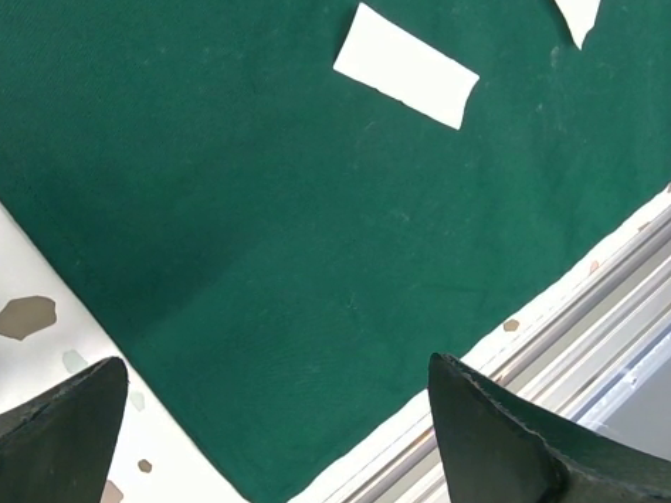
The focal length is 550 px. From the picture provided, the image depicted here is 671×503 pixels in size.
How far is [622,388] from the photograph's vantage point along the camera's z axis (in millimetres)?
401

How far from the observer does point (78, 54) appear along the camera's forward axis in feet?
0.512

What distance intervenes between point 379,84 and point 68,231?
123 mm

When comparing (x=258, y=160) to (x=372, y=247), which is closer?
(x=258, y=160)

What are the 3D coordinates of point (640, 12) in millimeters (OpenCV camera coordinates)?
(150, -118, 282)

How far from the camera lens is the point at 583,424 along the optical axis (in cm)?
38.6

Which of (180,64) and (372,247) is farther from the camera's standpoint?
(372,247)

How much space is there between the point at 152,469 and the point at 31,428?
13.5cm

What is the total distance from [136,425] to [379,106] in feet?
0.504

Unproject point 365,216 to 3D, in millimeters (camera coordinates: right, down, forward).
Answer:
(12, -14, 229)

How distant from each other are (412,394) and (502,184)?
11.2 cm

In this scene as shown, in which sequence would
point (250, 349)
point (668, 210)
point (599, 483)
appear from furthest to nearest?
point (668, 210) → point (250, 349) → point (599, 483)

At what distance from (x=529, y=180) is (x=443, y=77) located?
3.10 inches

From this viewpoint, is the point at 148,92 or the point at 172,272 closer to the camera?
the point at 148,92

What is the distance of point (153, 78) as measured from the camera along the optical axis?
16.9 cm

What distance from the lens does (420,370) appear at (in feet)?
0.905

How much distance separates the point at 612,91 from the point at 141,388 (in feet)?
0.874

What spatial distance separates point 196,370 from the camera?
208 mm

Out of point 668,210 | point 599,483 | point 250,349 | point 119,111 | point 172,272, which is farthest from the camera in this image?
point 668,210

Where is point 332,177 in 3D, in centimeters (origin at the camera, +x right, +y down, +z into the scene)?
(-0.1, -2.8, 21.5)

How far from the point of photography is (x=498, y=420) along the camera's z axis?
9.9 cm

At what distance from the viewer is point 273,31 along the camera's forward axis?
18.5 cm

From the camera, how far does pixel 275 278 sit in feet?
0.705
